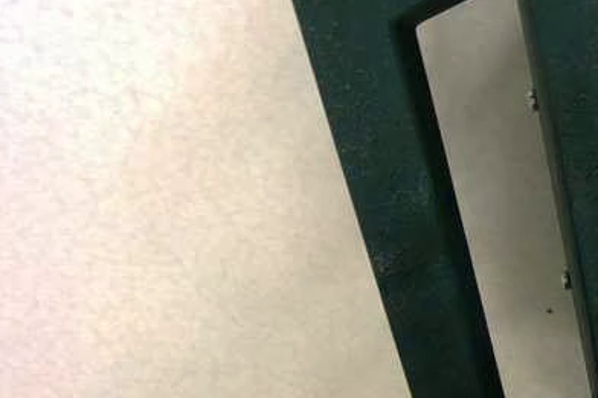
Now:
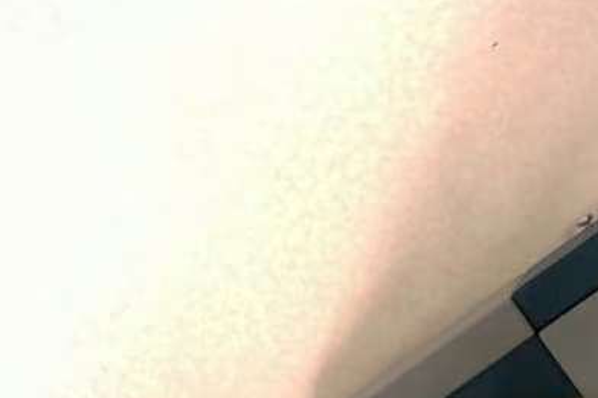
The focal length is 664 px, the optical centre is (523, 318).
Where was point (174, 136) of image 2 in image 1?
out of view
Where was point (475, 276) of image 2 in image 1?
out of view
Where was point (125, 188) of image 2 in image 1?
out of view
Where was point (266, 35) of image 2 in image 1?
out of view
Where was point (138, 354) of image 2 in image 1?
out of view
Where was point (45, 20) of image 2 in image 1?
out of view
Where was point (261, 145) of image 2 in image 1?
out of view
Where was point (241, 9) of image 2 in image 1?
out of view
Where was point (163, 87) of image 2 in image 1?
out of view
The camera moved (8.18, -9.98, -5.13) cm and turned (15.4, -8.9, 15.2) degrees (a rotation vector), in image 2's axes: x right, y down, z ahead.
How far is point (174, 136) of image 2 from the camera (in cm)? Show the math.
In image 1: out of view, so can't triangulate
Depth ~ 23.0 cm
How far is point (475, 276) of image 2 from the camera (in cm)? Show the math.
In image 1: out of view, so can't triangulate
Depth ~ 23.3 cm
